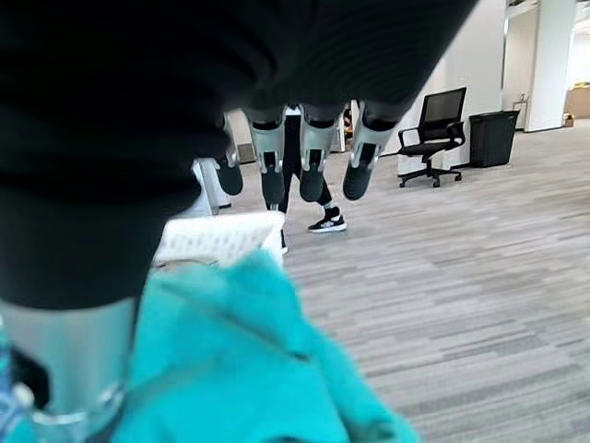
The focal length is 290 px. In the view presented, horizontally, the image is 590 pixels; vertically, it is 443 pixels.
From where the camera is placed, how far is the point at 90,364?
2.73 inches

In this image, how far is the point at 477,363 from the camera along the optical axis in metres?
0.889

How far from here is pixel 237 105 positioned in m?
0.065

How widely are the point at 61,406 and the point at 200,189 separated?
69 mm

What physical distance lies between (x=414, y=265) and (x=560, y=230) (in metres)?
0.835

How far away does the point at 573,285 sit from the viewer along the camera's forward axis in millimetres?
1132

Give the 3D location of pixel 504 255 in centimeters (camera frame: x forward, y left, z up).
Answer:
(141.1, -108.1, -9.4)

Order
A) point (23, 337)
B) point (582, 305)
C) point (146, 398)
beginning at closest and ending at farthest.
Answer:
point (23, 337)
point (146, 398)
point (582, 305)

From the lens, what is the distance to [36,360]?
0.066 metres

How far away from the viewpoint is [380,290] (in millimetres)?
1314

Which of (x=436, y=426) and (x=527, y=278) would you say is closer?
(x=436, y=426)

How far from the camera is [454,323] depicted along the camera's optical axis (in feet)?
3.470

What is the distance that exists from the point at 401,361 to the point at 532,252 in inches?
38.61

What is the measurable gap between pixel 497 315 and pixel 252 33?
131.9cm

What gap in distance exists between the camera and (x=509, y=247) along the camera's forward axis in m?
1.468

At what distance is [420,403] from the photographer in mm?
801

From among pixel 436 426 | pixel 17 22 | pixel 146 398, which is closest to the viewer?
pixel 17 22

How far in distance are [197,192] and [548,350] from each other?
4.020 ft

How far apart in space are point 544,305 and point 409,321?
482mm

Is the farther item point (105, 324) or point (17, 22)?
point (105, 324)

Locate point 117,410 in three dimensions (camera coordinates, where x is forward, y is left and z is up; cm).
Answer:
(8.9, 5.0, -5.3)

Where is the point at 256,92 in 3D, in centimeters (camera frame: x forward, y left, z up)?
(7.3, 0.6, 3.6)

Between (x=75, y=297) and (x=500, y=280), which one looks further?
(x=500, y=280)
